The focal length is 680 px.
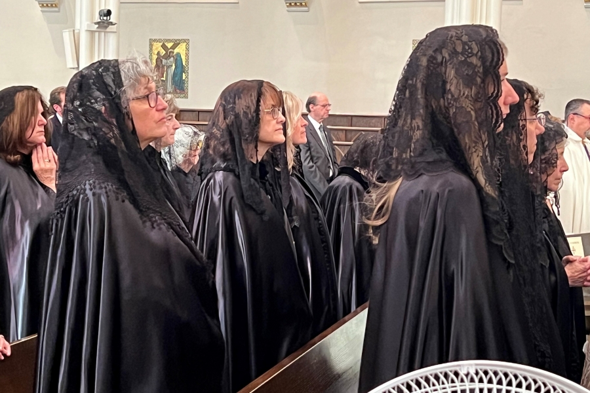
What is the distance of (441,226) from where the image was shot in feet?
6.51

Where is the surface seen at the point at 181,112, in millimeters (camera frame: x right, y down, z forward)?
(-2066, -1539, 12508)

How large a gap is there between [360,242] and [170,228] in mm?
3243

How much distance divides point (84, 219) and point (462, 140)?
1240mm

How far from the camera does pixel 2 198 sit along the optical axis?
3359 millimetres

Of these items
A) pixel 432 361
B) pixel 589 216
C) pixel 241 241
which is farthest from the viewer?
pixel 589 216

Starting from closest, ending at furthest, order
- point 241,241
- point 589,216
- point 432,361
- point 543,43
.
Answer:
1. point 432,361
2. point 241,241
3. point 589,216
4. point 543,43

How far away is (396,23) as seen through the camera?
11.7 meters

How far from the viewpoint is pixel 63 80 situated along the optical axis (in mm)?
13148

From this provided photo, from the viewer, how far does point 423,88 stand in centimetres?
205

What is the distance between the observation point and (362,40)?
39.0ft

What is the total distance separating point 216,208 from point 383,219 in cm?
153

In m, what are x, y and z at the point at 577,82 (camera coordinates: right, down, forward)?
(4.48, -1.80, 10.85)

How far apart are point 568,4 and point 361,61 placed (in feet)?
11.2

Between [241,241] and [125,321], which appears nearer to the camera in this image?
[125,321]

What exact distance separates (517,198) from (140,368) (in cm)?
134

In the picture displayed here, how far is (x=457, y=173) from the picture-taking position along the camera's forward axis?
1996 millimetres

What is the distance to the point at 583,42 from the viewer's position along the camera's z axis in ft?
35.5

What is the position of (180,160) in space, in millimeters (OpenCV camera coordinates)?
(-919, -287, 5500)

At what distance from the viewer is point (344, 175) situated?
575 centimetres

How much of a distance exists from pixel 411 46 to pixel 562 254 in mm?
8999

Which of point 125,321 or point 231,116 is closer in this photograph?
point 125,321

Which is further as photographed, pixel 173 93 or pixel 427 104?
pixel 173 93
